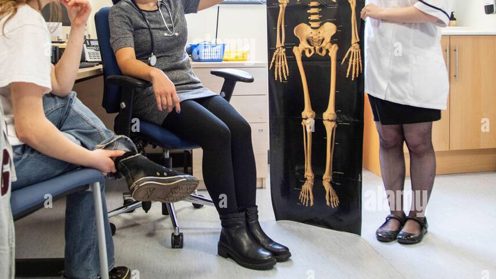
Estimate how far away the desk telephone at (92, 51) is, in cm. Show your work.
Edge pixels: (91, 38), (91, 62)
Real size parallel to the image plane ~ 14.8 cm
Size in pixels = 62 - 38 = 24 px
Focal length ~ 440 px
Distance from the camera = focal length * real size / size in pixels = 440 * 14.8 / 24 = 271.3 cm
